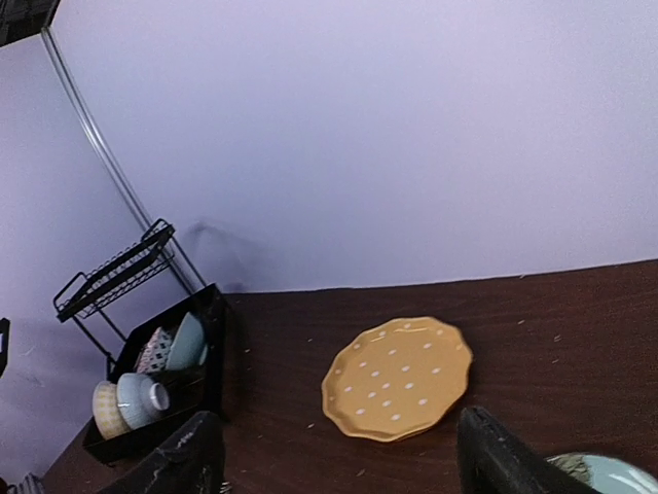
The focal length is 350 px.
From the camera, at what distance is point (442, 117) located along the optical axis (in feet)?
1.360

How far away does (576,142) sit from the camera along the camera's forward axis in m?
0.345

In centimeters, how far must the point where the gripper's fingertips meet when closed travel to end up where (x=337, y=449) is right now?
33.9

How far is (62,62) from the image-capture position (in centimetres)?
68.0

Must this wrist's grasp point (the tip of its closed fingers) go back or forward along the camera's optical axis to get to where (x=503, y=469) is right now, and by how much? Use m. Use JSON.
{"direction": "back", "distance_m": 0.033}

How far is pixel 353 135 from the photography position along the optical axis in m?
0.489

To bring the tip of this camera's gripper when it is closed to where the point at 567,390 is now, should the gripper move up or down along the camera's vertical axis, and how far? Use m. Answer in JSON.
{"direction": "down", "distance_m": 0.103}

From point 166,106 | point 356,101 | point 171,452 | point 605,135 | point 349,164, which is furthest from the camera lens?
point 166,106

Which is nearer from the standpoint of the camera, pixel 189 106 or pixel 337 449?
pixel 337 449

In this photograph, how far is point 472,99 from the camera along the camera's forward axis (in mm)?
383

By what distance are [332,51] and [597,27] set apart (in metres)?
0.340

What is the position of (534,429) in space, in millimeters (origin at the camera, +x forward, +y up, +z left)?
(282, -190, -205)

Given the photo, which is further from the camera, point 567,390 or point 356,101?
point 356,101

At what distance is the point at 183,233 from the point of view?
84.7 cm

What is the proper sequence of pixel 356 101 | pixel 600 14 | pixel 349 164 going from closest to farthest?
pixel 600 14 → pixel 356 101 → pixel 349 164

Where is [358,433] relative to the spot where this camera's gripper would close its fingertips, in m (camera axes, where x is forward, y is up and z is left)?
(0.266, -0.161, -0.026)

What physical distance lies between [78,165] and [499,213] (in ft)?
3.202

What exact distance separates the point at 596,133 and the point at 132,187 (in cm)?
102.5

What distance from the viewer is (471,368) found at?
389 mm

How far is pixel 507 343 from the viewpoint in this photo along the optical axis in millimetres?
394

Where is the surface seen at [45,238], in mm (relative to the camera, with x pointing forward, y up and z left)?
(663, 14, 714)

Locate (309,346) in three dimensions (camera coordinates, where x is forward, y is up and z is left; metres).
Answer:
(0.567, -0.171, 0.040)

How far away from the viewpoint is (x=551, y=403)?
0.965 feet

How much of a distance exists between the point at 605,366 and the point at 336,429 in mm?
331

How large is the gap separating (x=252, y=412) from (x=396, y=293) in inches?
12.08

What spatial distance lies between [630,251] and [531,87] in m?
0.274

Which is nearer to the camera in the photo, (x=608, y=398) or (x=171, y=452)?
(x=171, y=452)
